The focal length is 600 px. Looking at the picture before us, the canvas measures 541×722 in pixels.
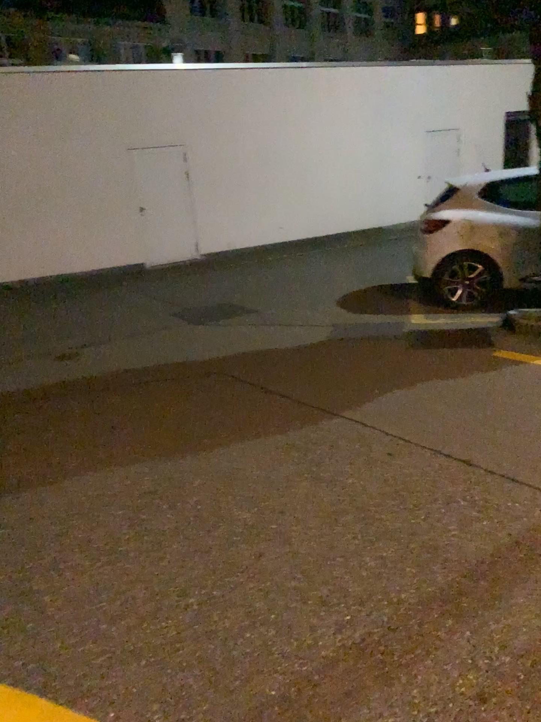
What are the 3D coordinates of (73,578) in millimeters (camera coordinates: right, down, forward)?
(-814, 934, 2479)

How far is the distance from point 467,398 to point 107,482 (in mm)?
2296

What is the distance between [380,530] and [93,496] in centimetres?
150

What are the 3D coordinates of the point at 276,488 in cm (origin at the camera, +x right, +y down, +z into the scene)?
(3, 68, 302)

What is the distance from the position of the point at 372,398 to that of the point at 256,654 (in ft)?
7.45

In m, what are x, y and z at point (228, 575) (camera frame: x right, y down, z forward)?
(-0.16, 0.89, 2.40)

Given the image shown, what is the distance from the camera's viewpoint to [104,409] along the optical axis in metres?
4.28

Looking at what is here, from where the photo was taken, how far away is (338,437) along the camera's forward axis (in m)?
3.51

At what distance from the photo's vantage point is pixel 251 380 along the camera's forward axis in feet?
15.0

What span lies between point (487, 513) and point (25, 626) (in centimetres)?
194

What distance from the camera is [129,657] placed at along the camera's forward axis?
2.05 metres

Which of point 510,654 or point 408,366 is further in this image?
point 408,366

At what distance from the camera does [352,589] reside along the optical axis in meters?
2.24

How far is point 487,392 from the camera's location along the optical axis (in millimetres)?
3930

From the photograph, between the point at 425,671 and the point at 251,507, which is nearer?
the point at 425,671

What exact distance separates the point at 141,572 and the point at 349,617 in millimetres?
889

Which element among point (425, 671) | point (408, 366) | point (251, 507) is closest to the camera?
point (425, 671)

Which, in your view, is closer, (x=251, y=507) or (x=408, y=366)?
(x=251, y=507)

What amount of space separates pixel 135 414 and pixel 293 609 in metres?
2.27

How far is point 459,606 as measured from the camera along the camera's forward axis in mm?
2107

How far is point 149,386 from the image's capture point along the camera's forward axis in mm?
4672

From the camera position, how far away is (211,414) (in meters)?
4.03

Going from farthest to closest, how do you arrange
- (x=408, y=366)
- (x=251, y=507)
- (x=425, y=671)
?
(x=408, y=366), (x=251, y=507), (x=425, y=671)
